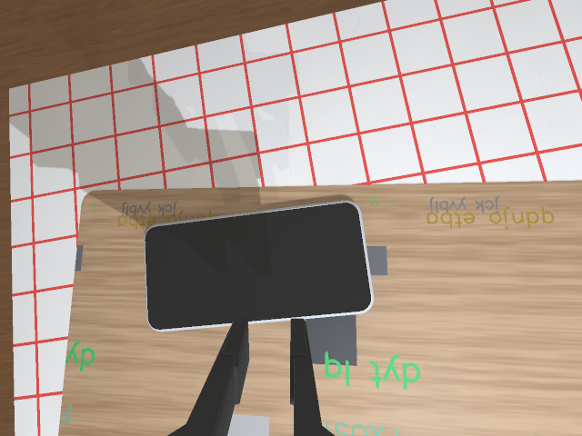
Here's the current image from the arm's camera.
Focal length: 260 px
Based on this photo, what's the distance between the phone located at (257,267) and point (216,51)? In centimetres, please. roughly 17.1 cm
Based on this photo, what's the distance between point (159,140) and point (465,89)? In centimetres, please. roughly 22.6 cm
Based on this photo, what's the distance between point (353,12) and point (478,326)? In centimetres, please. roughly 23.7 cm
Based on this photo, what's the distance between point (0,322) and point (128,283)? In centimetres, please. roughly 150.3 cm
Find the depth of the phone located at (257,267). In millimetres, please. roughly 172 mm
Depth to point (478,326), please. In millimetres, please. roughly 162 mm
